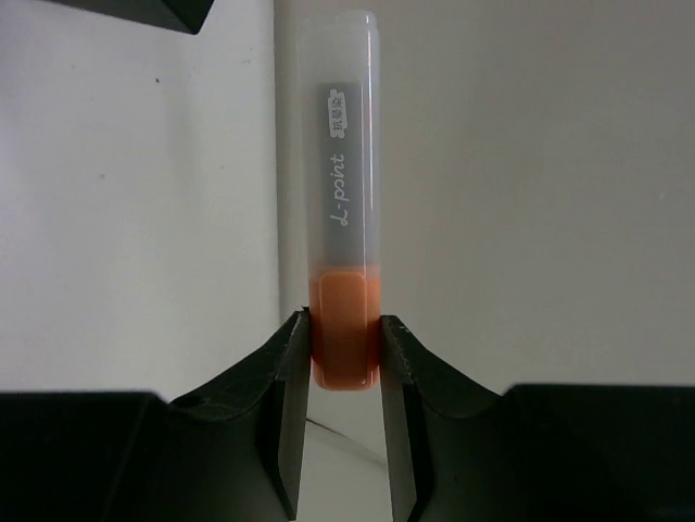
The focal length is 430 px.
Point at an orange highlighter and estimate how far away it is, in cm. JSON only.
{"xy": [339, 44], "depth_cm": 12.1}
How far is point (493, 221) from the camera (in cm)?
42.1
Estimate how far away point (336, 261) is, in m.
0.13
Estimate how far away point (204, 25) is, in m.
0.34
